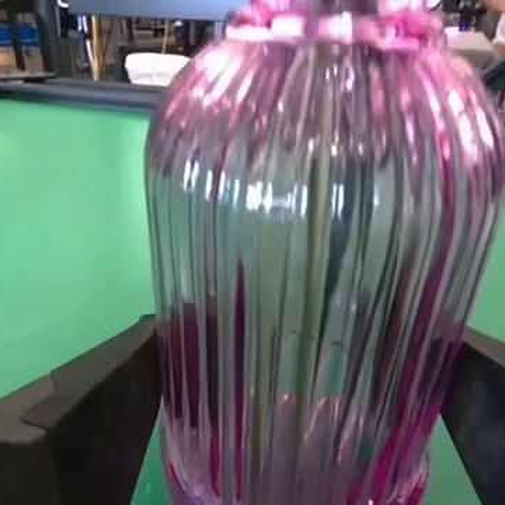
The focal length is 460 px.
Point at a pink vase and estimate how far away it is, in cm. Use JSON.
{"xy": [327, 163], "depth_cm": 6.7}
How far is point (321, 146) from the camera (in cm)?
6.7
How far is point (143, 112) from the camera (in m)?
0.495
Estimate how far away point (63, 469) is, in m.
0.061
